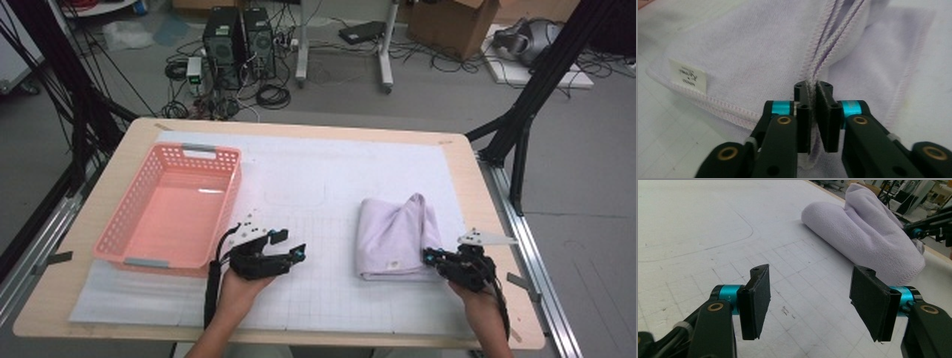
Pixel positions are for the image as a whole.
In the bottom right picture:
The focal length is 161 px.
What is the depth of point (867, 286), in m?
0.08
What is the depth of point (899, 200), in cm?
276.9
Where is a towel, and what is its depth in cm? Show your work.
Location: (867, 236)
Endpoints: (833, 204), (916, 273)
Size in pixels = √((916 − 833)² + (273 − 204)²) = 108 px
Physical size ≈ 15.9 cm
Depth = focal length × physical size / size in pixels = 161 × 15.9 / 108 = 23.7 cm
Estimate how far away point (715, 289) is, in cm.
7.9
